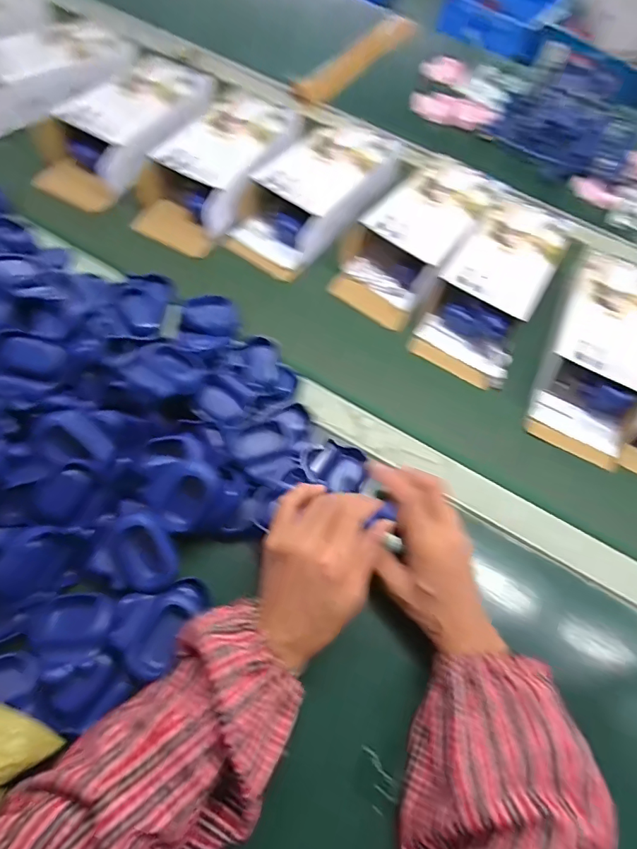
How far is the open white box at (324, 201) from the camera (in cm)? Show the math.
Endpoints: (243, 259), (377, 130)
Physical span ≈ 22.9 cm
Span in pixels = sqrt((377 - 243)^2 + (259 - 130)^2) = 186 px
Focal length ≈ 460 px
Depth = focal length * physical span / span in pixels = 460 * 22.9 / 186 = 56.6 cm
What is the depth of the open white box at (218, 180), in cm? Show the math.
Endpoints: (261, 98), (154, 241)
Physical span ≈ 21.5 cm
Span in pixels = sqrt((261 - 154)^2 + (241 - 98)^2) = 179 px
Depth = focal length * physical span / span in pixels = 460 * 21.5 / 179 = 55.3 cm
